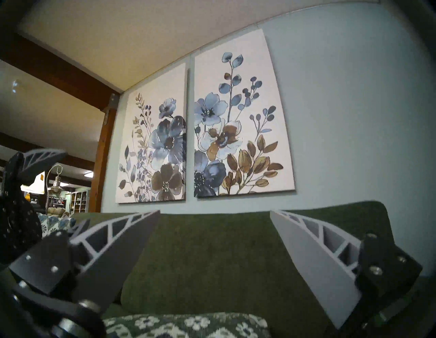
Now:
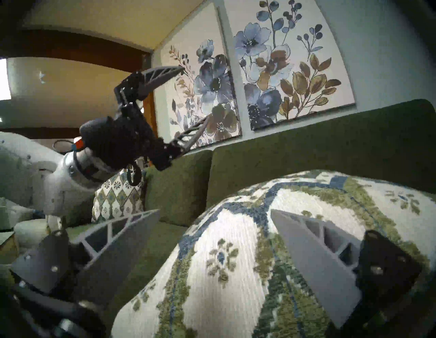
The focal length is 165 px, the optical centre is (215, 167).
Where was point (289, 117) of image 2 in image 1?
[231, 192]
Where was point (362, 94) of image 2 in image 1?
[303, 183]
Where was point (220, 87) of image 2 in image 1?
[173, 147]
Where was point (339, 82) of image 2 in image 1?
[281, 167]
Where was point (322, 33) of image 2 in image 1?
[274, 115]
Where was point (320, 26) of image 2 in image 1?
[274, 108]
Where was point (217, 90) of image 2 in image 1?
[169, 149]
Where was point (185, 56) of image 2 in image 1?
[149, 107]
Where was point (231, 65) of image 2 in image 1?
[188, 128]
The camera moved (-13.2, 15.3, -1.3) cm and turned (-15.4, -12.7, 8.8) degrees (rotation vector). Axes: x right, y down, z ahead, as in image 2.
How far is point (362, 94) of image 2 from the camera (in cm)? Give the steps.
In image 1: (303, 183)
Lens distortion: too large to triangulate
Estimated depth ≈ 69.1 cm
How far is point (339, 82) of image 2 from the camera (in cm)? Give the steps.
In image 1: (281, 167)
Lens distortion: too large to triangulate
Estimated depth ≈ 74.1 cm
